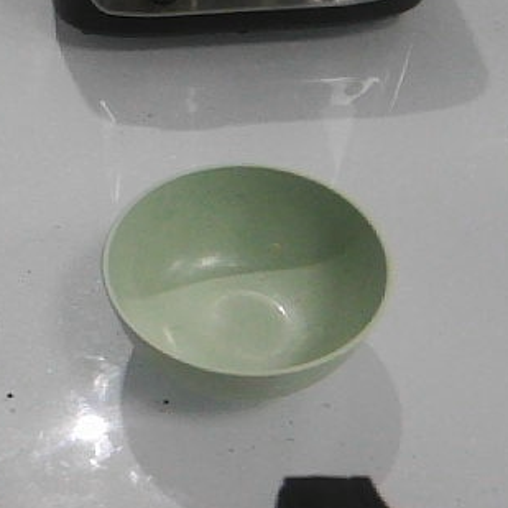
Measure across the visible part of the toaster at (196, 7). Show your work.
Real span ≈ 24.8 cm
Edge pixels: (56, 7), (410, 7)
Apparent span = 410 - 56 = 354 px
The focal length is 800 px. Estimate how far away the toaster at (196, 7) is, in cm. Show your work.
Distance = focal length × real span / apparent span = 800 × 24.8 / 354 = 56.0 cm
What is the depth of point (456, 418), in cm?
38.9
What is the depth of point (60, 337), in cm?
42.8
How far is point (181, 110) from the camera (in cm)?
54.1
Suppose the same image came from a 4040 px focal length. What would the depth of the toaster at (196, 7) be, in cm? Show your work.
Distance = focal length × real span / apparent span = 4040 × 24.8 / 354 = 283.0 cm
